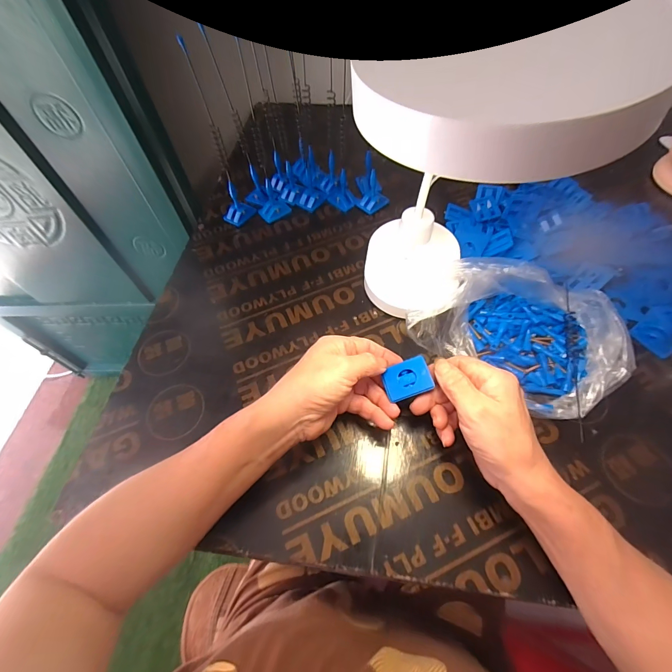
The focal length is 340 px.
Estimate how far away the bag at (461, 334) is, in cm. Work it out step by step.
Edge pixels: (443, 273), (629, 379)
True size ~ 23.1 cm
Apparent size = sqrt((629 - 443)**2 + (379 - 273)**2) = 214 px
Depth = focal length * true size / apparent size = 340 * 23.1 / 214 = 36.7 cm
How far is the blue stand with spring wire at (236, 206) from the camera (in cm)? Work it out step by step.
Edge pixels: (176, 37), (253, 217)
True size ~ 25.3 cm
Apparent size = sqrt((253 - 176)**2 + (217 - 37)**2) = 196 px
Depth = focal length * true size / apparent size = 340 * 25.3 / 196 = 43.9 cm
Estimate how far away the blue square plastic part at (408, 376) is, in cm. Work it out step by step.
Edge pixels: (384, 389), (430, 371)
True size ~ 4.8 cm
Apparent size = sqrt((430 - 384)**2 + (389 - 371)**2) = 49 px
Depth = focal length * true size / apparent size = 340 * 4.8 / 49 = 33.3 cm
